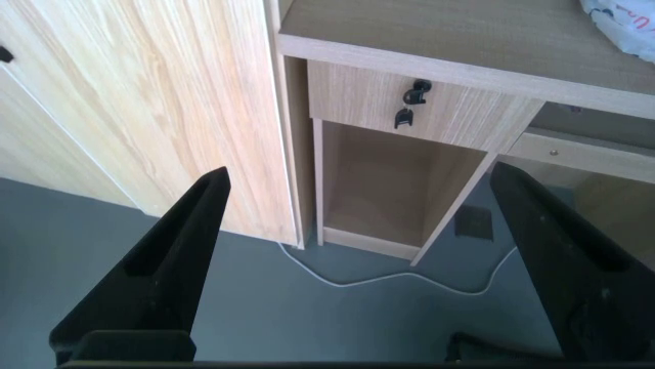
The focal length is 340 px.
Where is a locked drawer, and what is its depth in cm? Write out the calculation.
Pixel: (467, 117)
Edge pixels: (310, 89), (525, 127)
Size in the image = √((525 - 310)² + (127 - 89)²) = 218 px
Physical size ≈ 27.5 cm
Depth = focal length · physical size / size in the image = 340 · 27.5 / 218 = 42.9 cm
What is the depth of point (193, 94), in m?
0.467
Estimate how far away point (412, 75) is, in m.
0.370
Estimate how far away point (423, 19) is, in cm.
38.3
